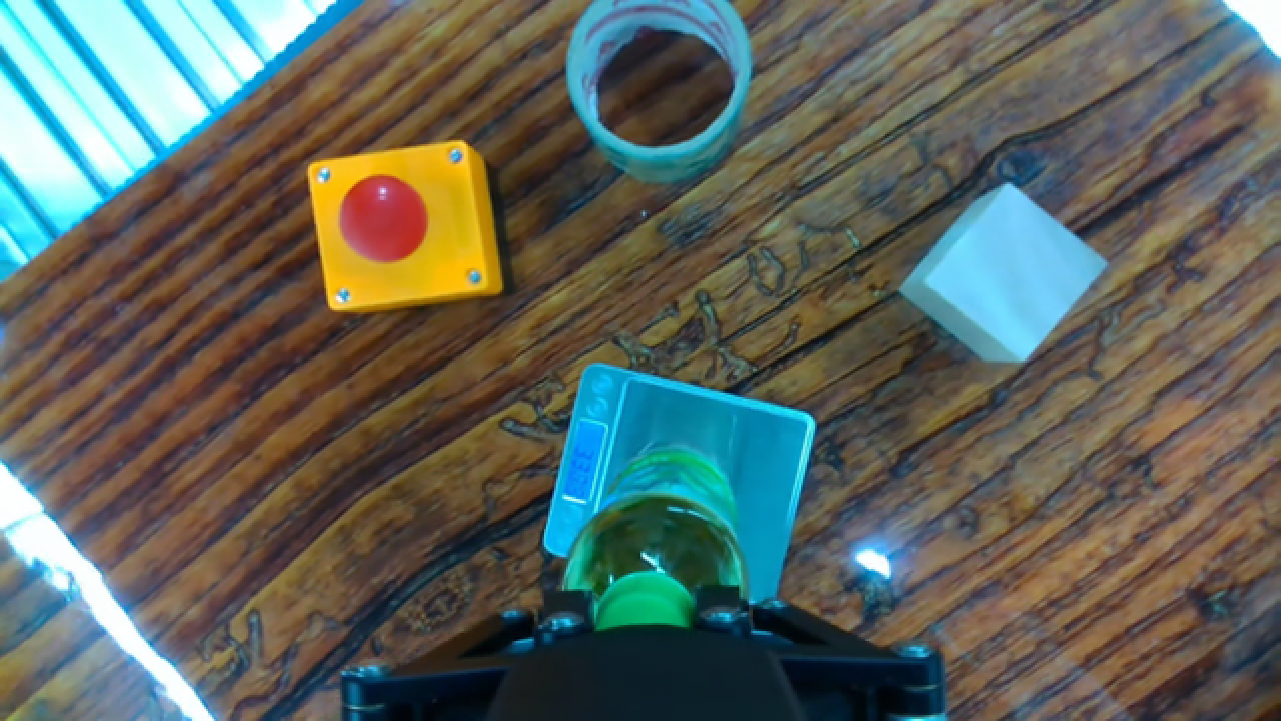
Prompt: How wide is the red button where the fingers would close on it?
a. 0.061 m
b. 0.038 m
Response: b.

Prompt: Based on this photo, what's the distance between the wooden cube at (999, 273) and the blue display at (583, 465)?
a. 0.326 m
b. 0.227 m
c. 0.468 m
Response: b.

